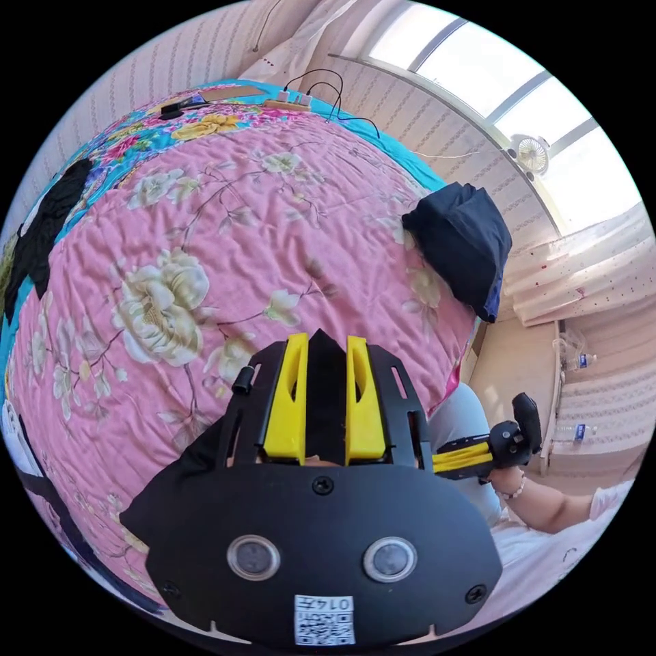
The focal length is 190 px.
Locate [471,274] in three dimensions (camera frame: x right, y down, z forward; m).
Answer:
(0.273, -0.117, 0.307)

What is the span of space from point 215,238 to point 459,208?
17.44 inches

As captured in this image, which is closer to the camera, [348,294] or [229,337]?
[229,337]

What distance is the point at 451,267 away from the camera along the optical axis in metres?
0.335

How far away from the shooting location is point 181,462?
0.533ft

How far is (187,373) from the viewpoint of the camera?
0.631ft

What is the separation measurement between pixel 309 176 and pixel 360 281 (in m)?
0.266

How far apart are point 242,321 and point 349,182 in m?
0.386

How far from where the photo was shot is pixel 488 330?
4.313 feet

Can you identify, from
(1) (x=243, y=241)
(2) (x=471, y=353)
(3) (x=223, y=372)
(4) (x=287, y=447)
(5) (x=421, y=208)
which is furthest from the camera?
(2) (x=471, y=353)

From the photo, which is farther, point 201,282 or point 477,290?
point 477,290

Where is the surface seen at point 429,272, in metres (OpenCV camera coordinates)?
(0.204, -0.130, 0.362)

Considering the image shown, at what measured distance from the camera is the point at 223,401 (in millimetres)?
198

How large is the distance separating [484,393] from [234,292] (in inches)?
57.79

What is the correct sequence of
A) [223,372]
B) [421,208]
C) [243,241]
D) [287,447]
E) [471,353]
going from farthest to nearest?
1. [471,353]
2. [421,208]
3. [243,241]
4. [223,372]
5. [287,447]

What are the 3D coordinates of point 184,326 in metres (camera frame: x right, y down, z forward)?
(-0.187, -0.010, 0.202)

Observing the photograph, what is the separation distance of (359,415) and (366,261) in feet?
0.933

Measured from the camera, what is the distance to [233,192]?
25.3 cm

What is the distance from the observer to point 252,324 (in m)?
0.225

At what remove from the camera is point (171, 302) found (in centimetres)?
20.1

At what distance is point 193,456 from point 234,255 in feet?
0.886

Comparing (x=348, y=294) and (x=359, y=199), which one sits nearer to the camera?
(x=348, y=294)

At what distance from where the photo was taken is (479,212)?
1.003ft
